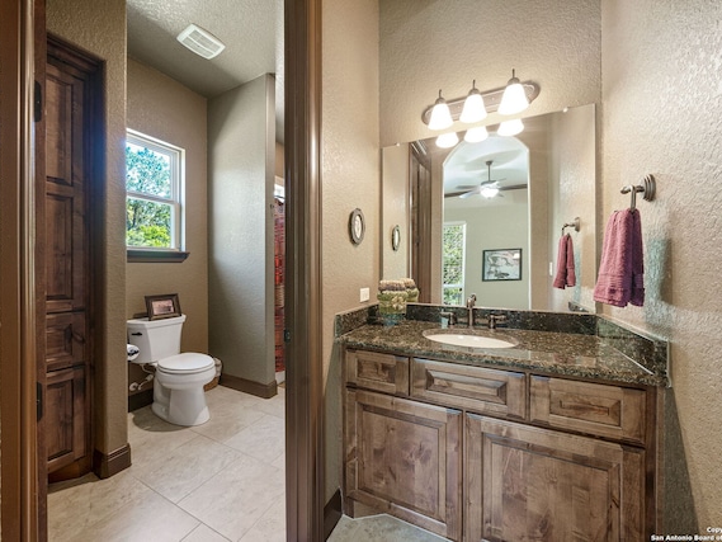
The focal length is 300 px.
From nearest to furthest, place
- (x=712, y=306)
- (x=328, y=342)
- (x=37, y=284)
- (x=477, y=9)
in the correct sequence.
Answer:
1. (x=37, y=284)
2. (x=712, y=306)
3. (x=328, y=342)
4. (x=477, y=9)

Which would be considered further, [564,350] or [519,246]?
[519,246]

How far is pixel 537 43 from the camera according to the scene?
5.27ft

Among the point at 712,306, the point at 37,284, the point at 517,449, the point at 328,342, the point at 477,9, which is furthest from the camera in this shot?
the point at 477,9

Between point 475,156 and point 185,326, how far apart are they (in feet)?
9.27

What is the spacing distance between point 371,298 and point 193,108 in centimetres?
267

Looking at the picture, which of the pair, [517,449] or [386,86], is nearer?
[517,449]

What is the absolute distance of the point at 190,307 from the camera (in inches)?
115

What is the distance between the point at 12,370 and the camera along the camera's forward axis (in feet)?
1.42

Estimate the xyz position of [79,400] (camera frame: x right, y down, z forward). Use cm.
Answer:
(-155, 71, 163)

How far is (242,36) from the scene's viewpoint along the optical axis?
2.28 metres

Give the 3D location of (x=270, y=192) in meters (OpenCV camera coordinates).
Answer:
(-0.81, -0.70, 2.71)

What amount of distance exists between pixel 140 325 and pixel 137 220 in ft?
3.00

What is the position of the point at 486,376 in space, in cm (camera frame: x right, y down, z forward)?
(48, 41, 119)

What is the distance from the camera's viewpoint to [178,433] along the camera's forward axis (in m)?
2.14

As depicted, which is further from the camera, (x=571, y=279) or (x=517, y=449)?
(x=571, y=279)

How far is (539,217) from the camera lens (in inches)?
66.7

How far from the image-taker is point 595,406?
1054 mm

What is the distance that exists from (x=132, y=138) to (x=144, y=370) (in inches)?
76.4

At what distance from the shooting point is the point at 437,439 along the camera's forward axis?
4.19 ft

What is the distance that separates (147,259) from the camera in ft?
8.43

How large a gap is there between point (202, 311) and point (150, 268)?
65cm

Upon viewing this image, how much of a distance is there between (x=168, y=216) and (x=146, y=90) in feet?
3.49
